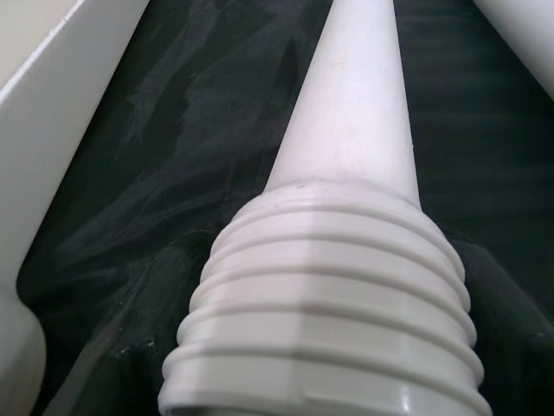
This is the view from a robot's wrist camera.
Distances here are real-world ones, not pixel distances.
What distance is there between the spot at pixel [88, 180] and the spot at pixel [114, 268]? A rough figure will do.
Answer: 4 centimeters
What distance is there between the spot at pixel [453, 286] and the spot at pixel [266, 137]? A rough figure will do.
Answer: 10 centimeters
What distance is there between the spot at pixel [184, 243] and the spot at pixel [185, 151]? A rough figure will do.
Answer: 7 centimeters
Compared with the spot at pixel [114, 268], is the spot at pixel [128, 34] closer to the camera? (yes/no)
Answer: no
